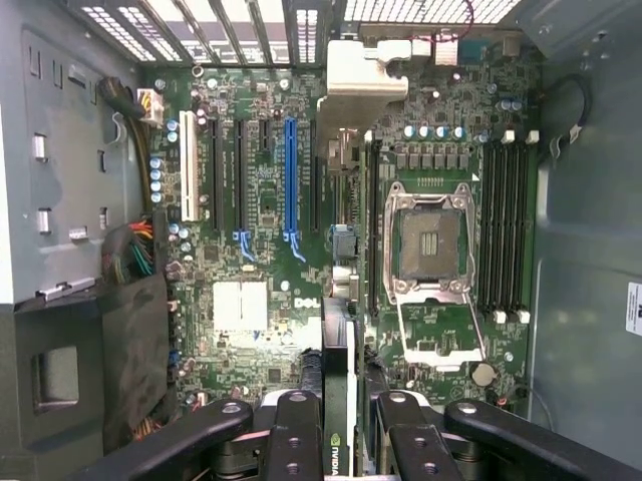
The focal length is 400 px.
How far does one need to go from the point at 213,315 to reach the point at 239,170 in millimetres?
123

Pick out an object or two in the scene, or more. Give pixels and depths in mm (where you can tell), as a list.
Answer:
- green motherboard (262, 332): 335 mm
- gpu (336, 346)
- empty CPU socket (431, 242): 331 mm

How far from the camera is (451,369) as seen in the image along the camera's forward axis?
0.28 m

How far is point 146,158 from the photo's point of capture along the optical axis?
31.9 cm

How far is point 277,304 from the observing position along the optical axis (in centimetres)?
33.3

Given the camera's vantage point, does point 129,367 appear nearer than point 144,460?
No

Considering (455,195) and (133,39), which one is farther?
(455,195)

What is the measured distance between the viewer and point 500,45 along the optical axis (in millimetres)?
310

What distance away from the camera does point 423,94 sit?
0.32m

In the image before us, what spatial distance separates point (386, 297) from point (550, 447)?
0.25 meters

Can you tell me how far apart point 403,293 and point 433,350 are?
6.2cm

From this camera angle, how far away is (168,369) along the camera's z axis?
1.063 ft

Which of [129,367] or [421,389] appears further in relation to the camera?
[421,389]

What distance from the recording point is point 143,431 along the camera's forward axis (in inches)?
10.77

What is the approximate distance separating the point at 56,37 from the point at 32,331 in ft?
0.52

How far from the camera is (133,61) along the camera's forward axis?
301 millimetres

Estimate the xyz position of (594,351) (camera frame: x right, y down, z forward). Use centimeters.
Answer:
(18.4, 7.1, 26.1)

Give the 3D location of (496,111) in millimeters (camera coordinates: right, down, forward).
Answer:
(146, -111, 325)
